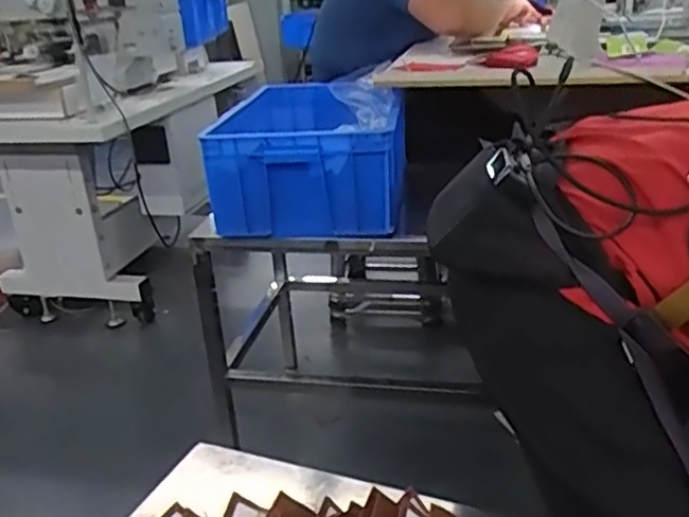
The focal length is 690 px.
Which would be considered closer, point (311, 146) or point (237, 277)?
point (311, 146)

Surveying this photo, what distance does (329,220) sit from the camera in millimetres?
1237

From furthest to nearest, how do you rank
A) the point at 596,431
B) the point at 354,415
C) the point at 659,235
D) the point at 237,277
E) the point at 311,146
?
the point at 237,277 > the point at 354,415 > the point at 311,146 > the point at 596,431 > the point at 659,235

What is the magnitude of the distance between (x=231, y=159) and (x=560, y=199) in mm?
669

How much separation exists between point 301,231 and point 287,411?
2.474 ft

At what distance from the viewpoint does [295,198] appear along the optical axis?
122.7cm

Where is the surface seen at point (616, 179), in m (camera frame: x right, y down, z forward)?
(0.272, -0.079, 0.694)

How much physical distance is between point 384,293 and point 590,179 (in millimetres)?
1395

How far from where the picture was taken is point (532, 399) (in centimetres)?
84.0

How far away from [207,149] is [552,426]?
713 millimetres

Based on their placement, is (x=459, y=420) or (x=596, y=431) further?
(x=459, y=420)

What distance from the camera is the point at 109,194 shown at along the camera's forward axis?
96.13 inches

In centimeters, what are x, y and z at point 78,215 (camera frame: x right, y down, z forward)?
(-73.2, -11.8, 191.4)

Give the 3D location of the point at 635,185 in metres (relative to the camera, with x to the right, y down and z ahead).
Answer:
(0.277, -0.069, 0.661)

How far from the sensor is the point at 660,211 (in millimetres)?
649

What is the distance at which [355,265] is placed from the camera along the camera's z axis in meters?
2.258

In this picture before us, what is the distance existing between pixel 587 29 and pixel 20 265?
5.702ft

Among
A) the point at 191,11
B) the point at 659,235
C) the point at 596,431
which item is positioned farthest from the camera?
the point at 191,11

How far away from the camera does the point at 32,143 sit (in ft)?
5.420

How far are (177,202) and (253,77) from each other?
1.757 feet

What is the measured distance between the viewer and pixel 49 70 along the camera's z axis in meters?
1.609

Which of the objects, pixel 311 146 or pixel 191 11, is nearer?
pixel 311 146

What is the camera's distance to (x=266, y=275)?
2.480m
